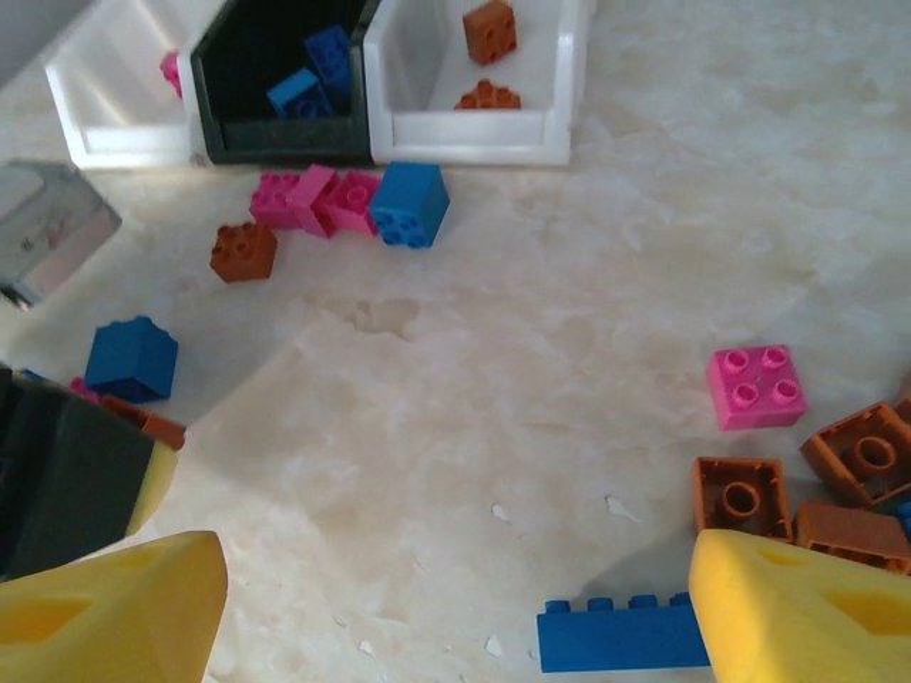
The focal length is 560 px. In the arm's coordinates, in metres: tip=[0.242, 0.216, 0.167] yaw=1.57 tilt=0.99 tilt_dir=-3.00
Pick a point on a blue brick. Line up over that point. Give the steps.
Blue brick: pixel (134, 355)
Going straight down, the gripper lands at: (534, 619)
Offset right in the picture: about -0.208 m
Offset up in the picture: about 0.135 m
Picture right, in the arm's axes = (cos(yaw), sin(yaw)) = (cos(1.57), sin(1.57)) = (0.001, 1.000)
Picture up, in the arm's axes = (-sin(yaw), cos(yaw)) = (-1.000, 0.001)
Move = offset right * picture right + offset up * picture up = -0.208 * (0.001, 1.000) + 0.135 * (-1.000, 0.001) = (-0.135, -0.208) m
Target = tip + move = (0.242, 0.216) + (-0.135, -0.208) = (0.107, 0.008) m
Length of the move = sqrt((-0.135)^2 + (-0.208)^2) = 0.248 m
Lined up to begin with (within 0.02 m)? 0.248 >= 0.02, so no
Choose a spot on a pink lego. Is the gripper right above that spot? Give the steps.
Pink lego: pixel (755, 383)
Going straight down, the gripper lands at: (534, 619)
Offset right in the picture: about 0.101 m
Offset up in the picture: about 0.091 m
Picture right, in the arm's axes = (cos(yaw), sin(yaw)) = (cos(1.57), sin(1.57)) = (0.001, 1.000)
Picture up, in the arm's axes = (-sin(yaw), cos(yaw)) = (-1.000, 0.001)
Move = offset right * picture right + offset up * picture up = 0.101 * (0.001, 1.000) + 0.091 * (-1.000, 0.001) = (-0.091, 0.101) m
Target = tip + move = (0.242, 0.216) + (-0.091, 0.101) = (0.151, 0.317) m
Length of the move = sqrt((-0.091)^2 + 0.101^2) = 0.136 m
Lined up (within 0.02 m)? 0.136 >= 0.02, so no
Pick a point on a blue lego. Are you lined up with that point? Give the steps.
Blue lego: pixel (409, 205)
Going straight down, the gripper lands at: (534, 619)
Offset right in the picture: about -0.054 m
Offset up in the picture: about 0.213 m
Picture right, in the arm's axes = (cos(yaw), sin(yaw)) = (cos(1.57), sin(1.57)) = (0.001, 1.000)
Picture up, in the arm's axes = (-sin(yaw), cos(yaw)) = (-1.000, 0.001)
Move = offset right * picture right + offset up * picture up = -0.054 * (0.001, 1.000) + 0.213 * (-1.000, 0.001) = (-0.213, -0.054) m
Target = tip + move = (0.242, 0.216) + (-0.213, -0.054) = (0.029, 0.162) m
Length of the move = sqrt((-0.213)^2 + (-0.054)^2) = 0.220 m
Lined up (within 0.02 m)? 0.220 >= 0.02, so no
